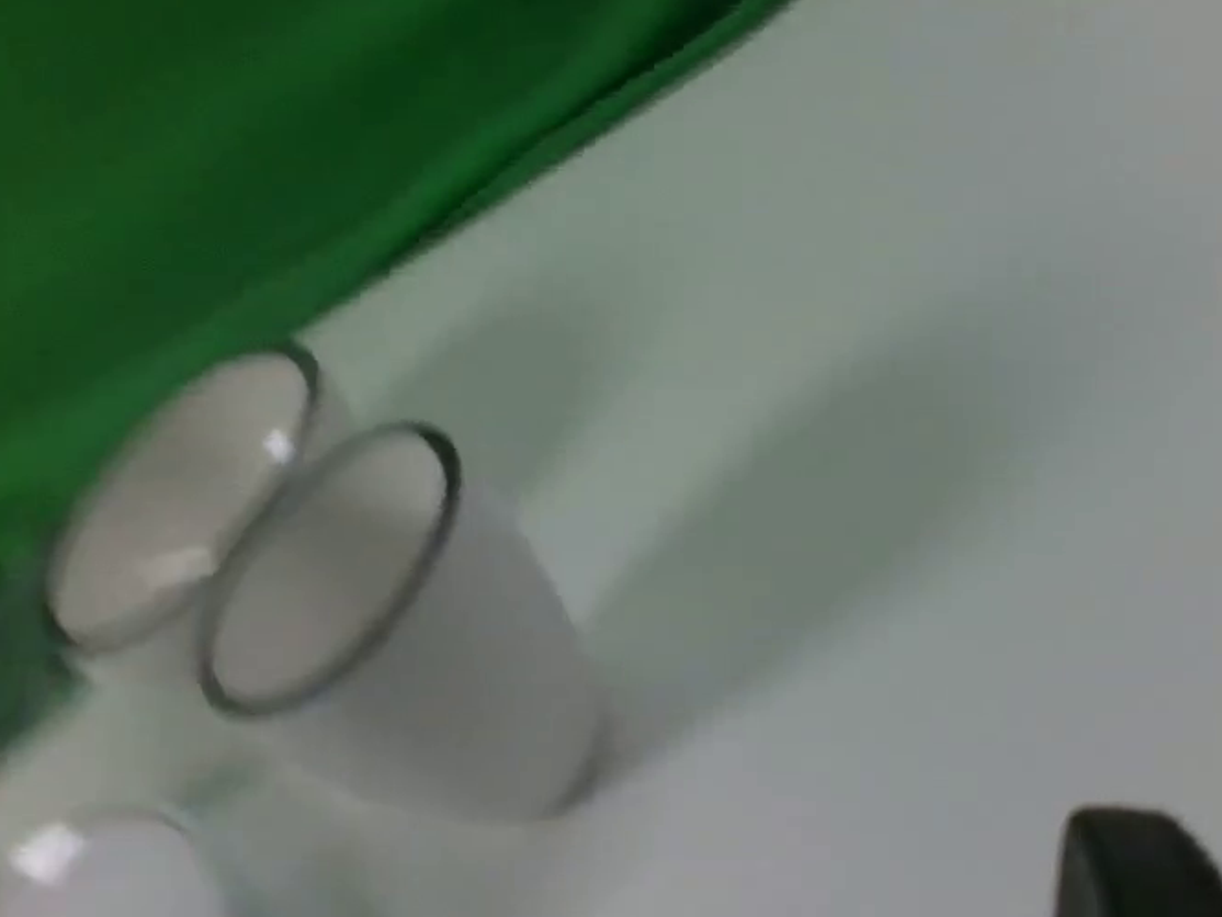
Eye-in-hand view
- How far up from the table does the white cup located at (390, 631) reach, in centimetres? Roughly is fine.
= 8
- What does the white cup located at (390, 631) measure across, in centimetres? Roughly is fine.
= 7
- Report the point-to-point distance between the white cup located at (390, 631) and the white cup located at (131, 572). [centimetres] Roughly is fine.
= 21
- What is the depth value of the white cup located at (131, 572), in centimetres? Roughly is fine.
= 52
